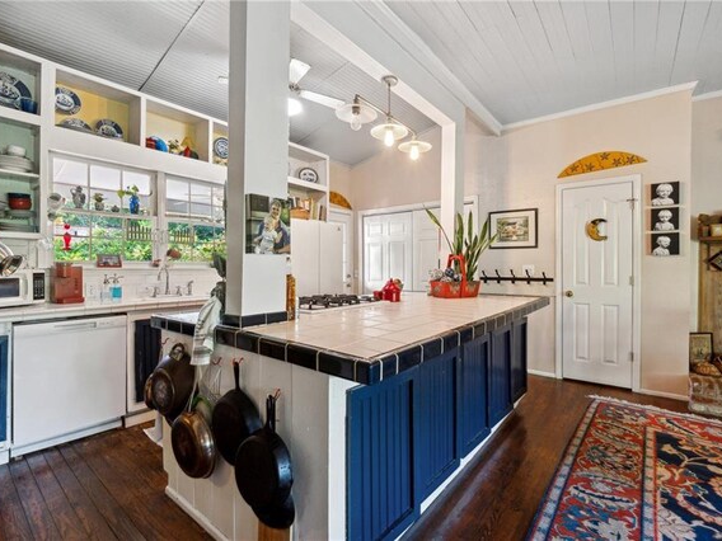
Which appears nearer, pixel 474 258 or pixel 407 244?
pixel 474 258

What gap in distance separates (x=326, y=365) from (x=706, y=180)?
4135 mm

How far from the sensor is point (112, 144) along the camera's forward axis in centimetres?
297

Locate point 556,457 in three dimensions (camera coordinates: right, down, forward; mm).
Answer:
(1217, 1167, 2192)

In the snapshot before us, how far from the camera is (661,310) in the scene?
322 cm

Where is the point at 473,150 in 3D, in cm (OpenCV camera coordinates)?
(137, -146, 430)

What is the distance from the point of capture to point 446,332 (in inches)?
53.1

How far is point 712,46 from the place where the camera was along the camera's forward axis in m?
2.58

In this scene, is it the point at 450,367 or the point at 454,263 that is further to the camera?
the point at 454,263

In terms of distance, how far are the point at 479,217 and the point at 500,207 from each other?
0.83 ft

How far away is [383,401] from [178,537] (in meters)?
1.14

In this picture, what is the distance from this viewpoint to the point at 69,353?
2.43 metres

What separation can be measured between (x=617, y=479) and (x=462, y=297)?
4.52 feet

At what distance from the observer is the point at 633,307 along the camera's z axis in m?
3.33

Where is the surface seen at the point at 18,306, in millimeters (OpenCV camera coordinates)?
(-2280, 242, 2461)

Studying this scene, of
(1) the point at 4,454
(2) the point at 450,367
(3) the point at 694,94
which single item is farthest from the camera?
(3) the point at 694,94

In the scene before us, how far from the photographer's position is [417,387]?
1.51 meters

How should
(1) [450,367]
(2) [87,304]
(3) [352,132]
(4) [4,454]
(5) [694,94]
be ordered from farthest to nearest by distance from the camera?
(3) [352,132] > (5) [694,94] > (2) [87,304] > (4) [4,454] > (1) [450,367]

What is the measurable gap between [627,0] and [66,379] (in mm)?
4328

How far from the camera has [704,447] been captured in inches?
88.9

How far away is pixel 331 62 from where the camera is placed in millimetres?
3060

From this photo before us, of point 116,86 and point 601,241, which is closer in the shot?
point 116,86

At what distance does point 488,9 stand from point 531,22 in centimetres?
35
